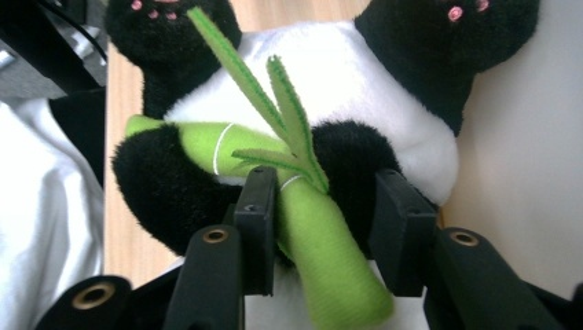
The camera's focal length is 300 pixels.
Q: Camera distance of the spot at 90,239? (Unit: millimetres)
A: Approximately 271 millimeters.
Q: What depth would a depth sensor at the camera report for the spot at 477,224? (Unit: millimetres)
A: Approximately 186 millimeters.
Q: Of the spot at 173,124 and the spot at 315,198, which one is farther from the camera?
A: The spot at 173,124.
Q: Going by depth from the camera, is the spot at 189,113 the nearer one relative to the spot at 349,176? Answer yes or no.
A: No.
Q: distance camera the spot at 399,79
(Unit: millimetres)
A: Approximately 109 millimeters.
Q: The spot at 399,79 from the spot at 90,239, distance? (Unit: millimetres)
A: Approximately 293 millimeters.
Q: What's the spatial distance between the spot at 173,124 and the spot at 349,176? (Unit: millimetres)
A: Approximately 74 millimeters.
